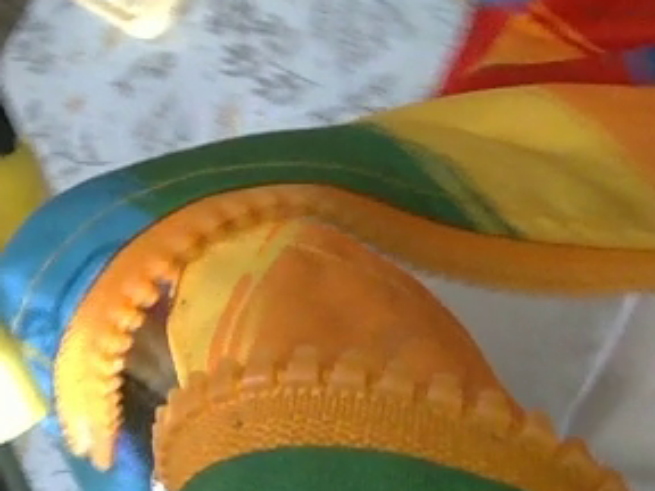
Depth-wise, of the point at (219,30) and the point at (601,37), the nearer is the point at (601,37).
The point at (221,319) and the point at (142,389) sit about 22 millimetres from each other.
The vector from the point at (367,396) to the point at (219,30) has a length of 395 millimetres.
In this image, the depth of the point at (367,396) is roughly 77 millimetres.
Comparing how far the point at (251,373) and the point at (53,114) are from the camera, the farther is the point at (53,114).
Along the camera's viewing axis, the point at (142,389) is 107 millimetres out.
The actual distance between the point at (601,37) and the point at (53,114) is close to 353 millimetres.
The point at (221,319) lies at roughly 91 millimetres from the camera.
